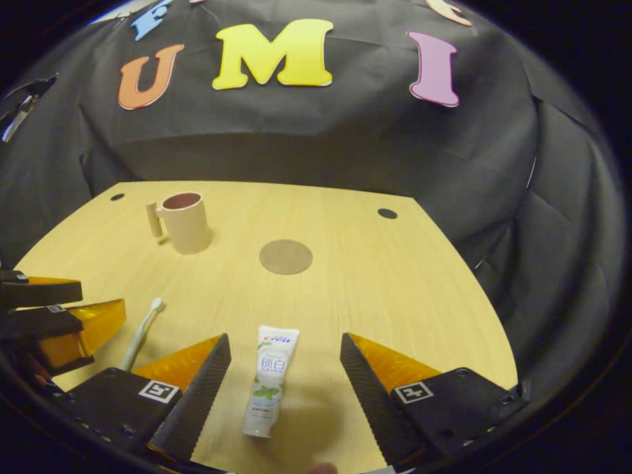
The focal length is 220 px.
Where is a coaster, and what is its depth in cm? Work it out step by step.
Pixel: (286, 255)
Endpoints: (259, 256), (312, 256)
Span in the image = 312 - 259 = 53 px
Real span ≈ 8.6 cm
Distance = focal length * real span / span in the image = 220 * 8.6 / 53 = 35.7 cm
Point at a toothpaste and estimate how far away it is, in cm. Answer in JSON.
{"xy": [277, 339], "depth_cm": 22.1}
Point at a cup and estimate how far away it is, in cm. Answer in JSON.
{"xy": [180, 210], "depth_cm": 30.4}
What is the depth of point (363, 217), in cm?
48.7
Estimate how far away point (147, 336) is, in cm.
21.4
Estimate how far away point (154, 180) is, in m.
0.660
